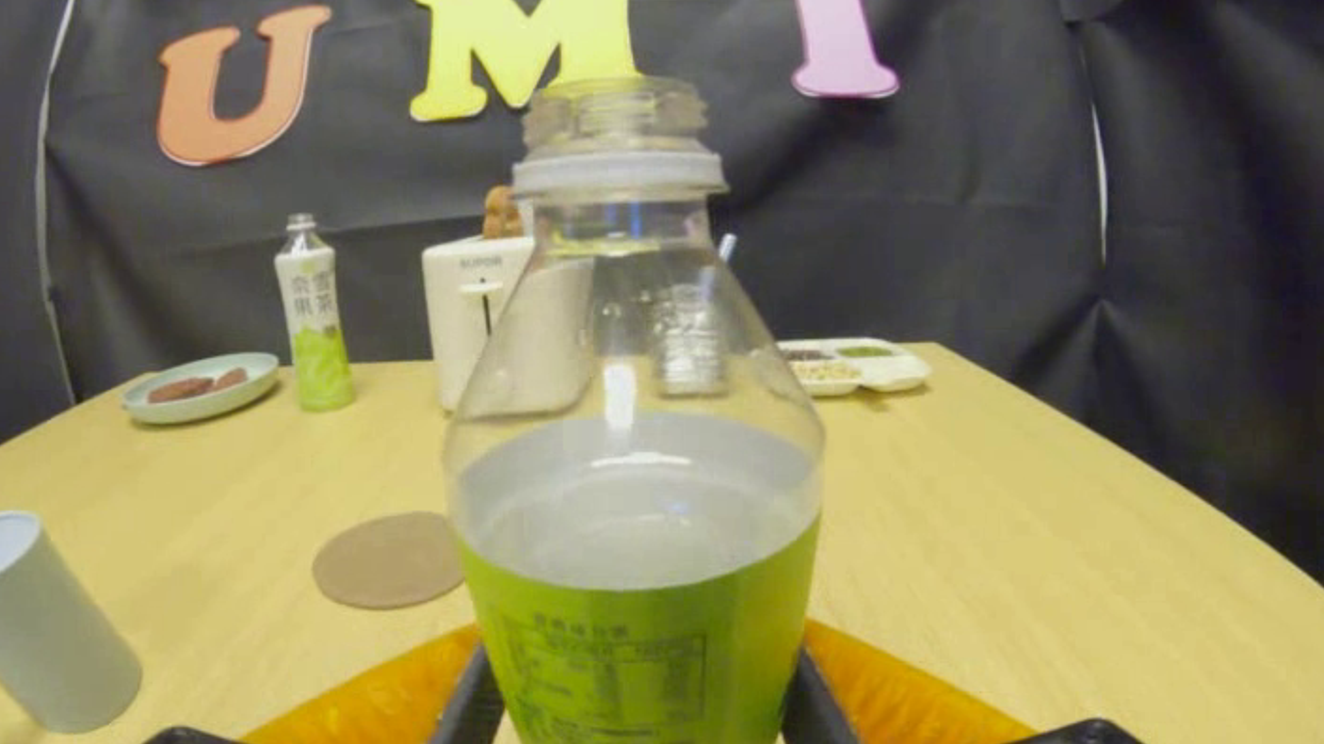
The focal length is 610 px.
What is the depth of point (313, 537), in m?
0.299
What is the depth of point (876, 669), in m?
0.109
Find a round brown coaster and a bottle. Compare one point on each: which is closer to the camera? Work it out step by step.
Round brown coaster: pixel (385, 566), depth: about 27.7 cm
Bottle: pixel (635, 434), depth: about 8.7 cm
Comparison: 8.7 < 27.7
Closer: bottle
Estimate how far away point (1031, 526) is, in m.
0.286
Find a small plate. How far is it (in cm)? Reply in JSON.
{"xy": [251, 387], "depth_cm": 53.5}
